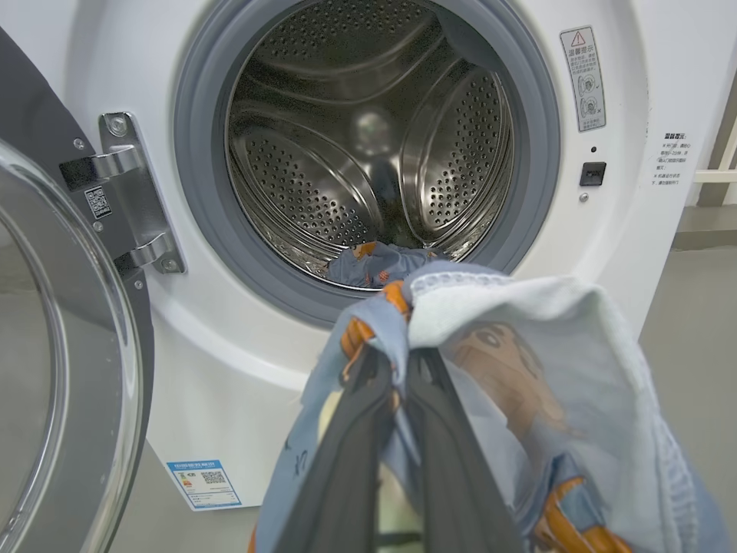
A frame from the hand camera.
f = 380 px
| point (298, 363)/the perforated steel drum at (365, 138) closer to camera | point (298, 363) |
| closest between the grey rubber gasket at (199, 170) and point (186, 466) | the grey rubber gasket at (199, 170) |
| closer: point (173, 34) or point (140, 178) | point (173, 34) |
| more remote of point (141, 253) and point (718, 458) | point (718, 458) |
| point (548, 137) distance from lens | 311 mm |
